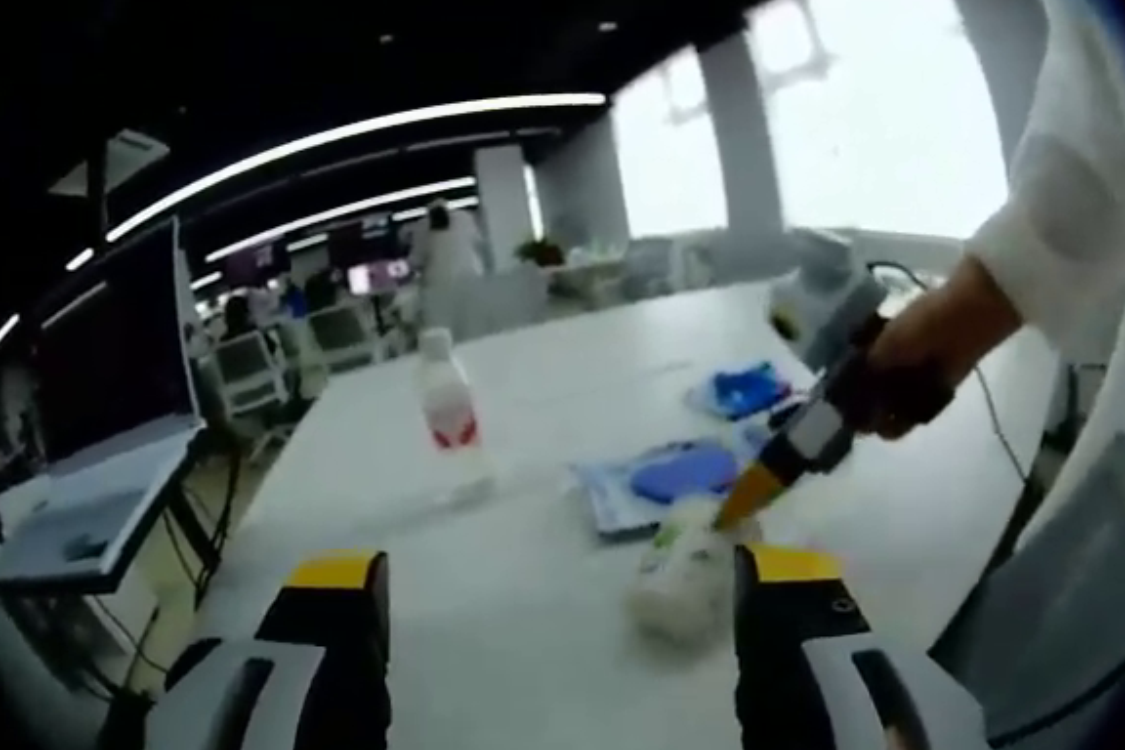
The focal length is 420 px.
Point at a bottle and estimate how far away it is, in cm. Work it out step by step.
Pixel: (446, 395)
Opposite edges: (427, 420), (474, 407)
Size in pixels = √((474 - 427)² + (420 - 407)²) = 49 px
True size ≈ 4.8 cm
Distance = focal length · true size / size in pixels = 420 · 4.8 / 49 = 41.1 cm
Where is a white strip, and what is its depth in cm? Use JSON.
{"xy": [573, 100], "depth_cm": 380.9}
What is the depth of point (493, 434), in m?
0.56
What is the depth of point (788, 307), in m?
0.23
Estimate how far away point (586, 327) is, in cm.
110.6
